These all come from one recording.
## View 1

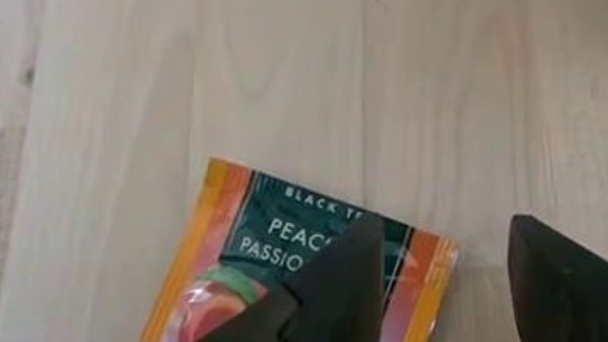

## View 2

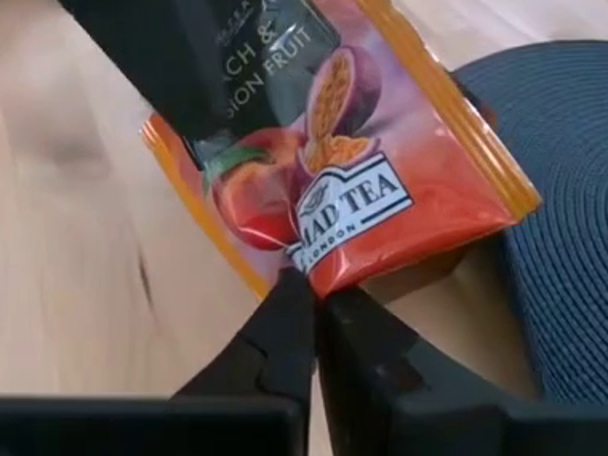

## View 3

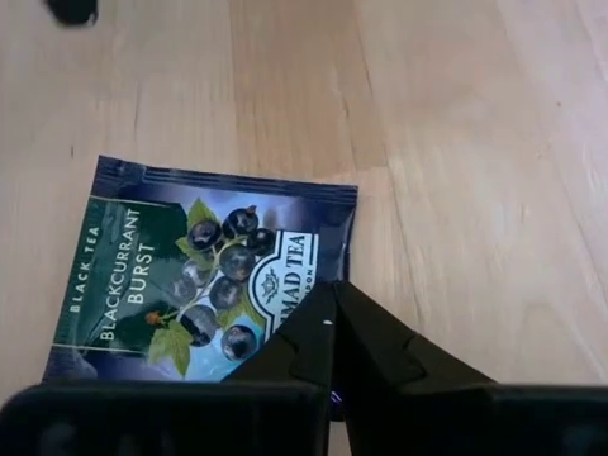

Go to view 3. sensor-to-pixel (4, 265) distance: 12 centimeters.
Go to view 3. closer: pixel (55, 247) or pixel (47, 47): Pixel (55, 247).
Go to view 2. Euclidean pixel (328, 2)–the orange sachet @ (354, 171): 4 centimeters.
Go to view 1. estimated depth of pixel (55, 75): 17 centimeters.
